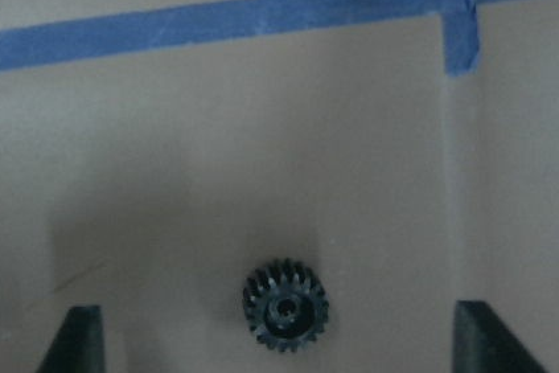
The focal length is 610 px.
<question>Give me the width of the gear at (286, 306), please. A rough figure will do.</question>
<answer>Roughly 0.02 m.</answer>
